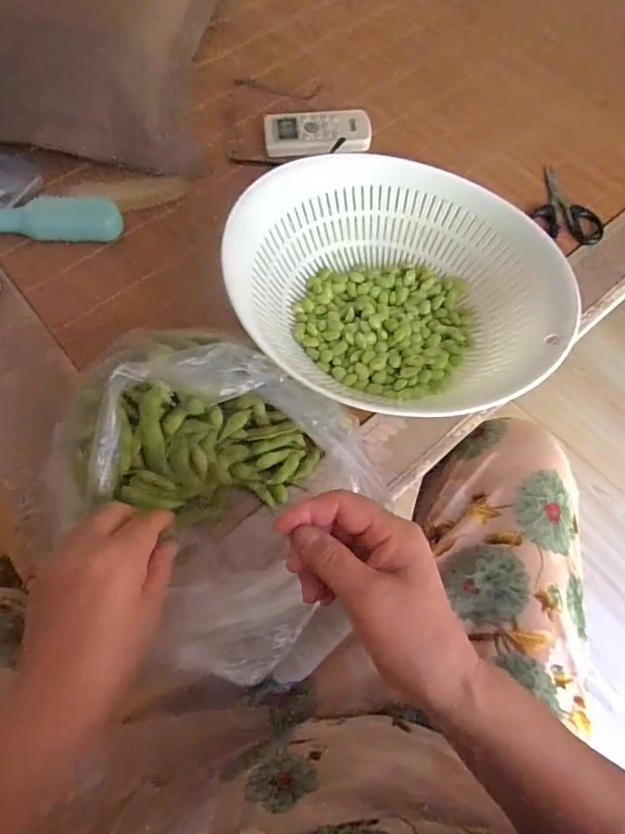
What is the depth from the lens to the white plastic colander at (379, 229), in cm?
46.1
